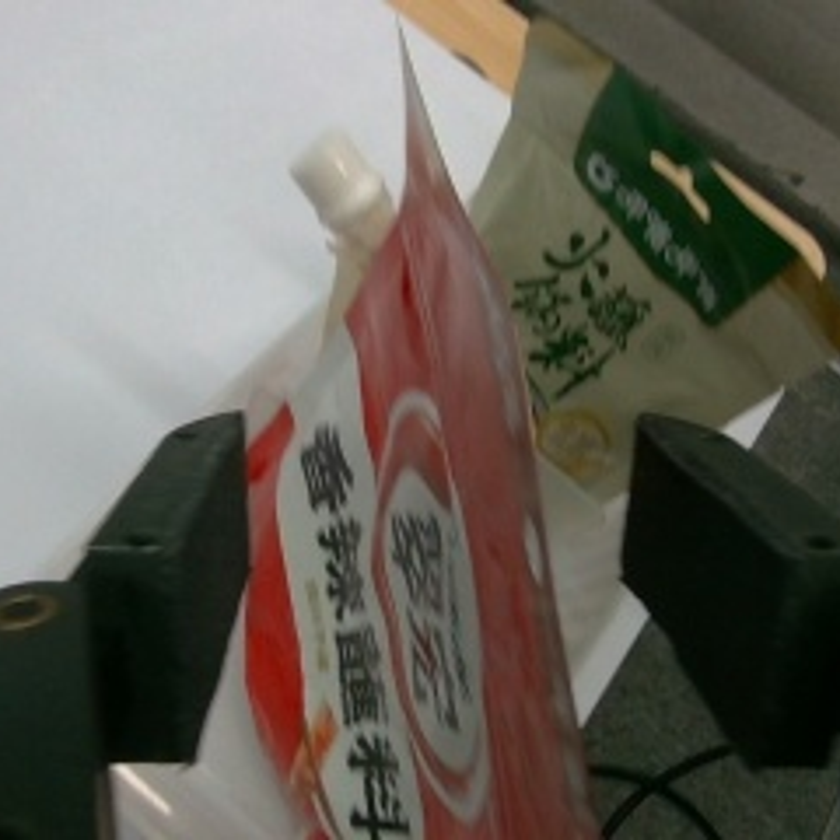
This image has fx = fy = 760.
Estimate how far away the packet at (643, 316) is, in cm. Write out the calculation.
Physical span ≈ 12.4 cm
Edges: (500, 138), (725, 419)
Span in pixels = sqrt((725 - 500)^2 + (419 - 138)^2) = 360 px
Distance = focal length * physical span / span in pixels = 760 * 12.4 / 360 = 26.2 cm
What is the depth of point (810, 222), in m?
1.332
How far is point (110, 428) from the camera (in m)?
0.312
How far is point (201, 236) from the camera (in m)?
0.356
